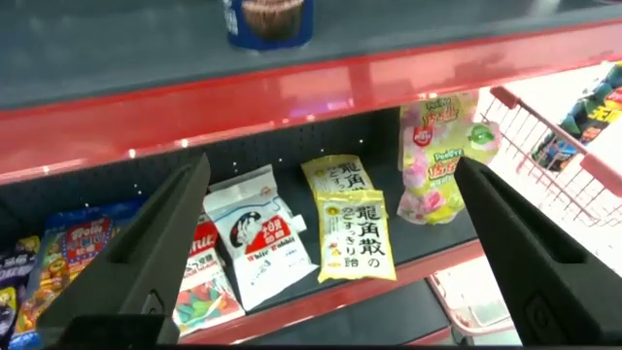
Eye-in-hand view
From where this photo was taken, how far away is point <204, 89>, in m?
~0.204m

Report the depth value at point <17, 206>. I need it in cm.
~55.8cm

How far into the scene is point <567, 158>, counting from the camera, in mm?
~572mm

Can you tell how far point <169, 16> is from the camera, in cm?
~28.0cm

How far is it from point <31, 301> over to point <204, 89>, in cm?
~51.0cm

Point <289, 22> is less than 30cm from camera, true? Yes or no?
yes

